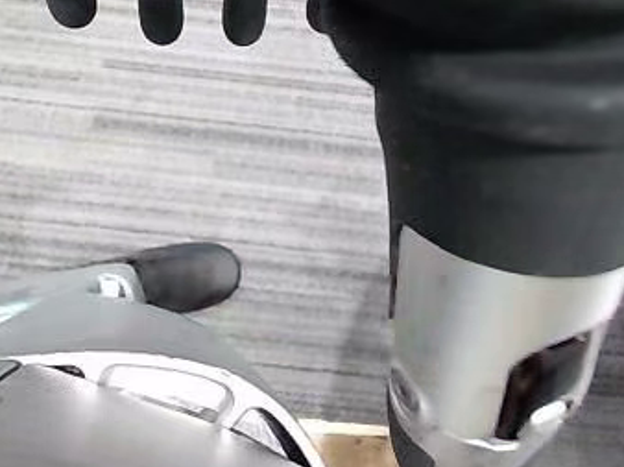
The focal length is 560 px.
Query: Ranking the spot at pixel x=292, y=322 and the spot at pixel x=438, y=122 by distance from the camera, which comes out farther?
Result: the spot at pixel x=292, y=322
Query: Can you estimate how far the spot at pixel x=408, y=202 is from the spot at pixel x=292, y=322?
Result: 19.8 in
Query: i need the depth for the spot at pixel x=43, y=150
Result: 21.0 in
